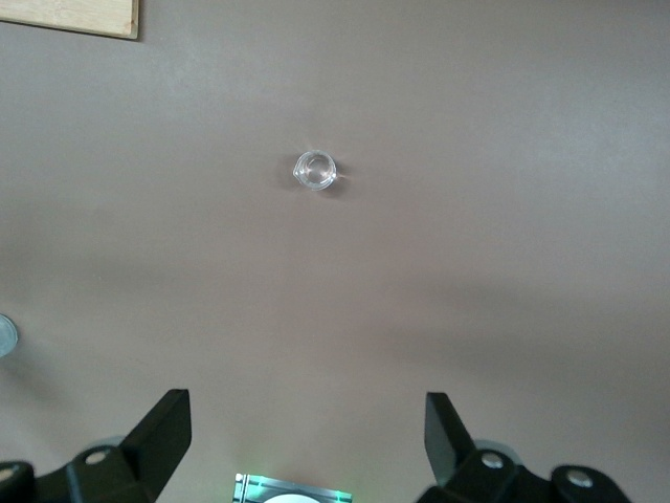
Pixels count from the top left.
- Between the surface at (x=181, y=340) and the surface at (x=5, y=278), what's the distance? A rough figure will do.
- roughly 28 centimeters
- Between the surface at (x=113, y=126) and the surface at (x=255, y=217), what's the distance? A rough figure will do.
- roughly 23 centimeters
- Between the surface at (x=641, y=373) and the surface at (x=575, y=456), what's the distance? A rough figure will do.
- roughly 17 centimeters
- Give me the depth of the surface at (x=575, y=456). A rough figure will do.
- roughly 64 centimeters
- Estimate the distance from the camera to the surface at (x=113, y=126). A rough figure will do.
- roughly 55 centimeters
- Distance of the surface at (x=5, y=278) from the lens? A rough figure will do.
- roughly 60 centimeters
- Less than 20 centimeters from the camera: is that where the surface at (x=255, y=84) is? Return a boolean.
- false
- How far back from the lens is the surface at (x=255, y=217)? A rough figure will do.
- roughly 57 centimeters
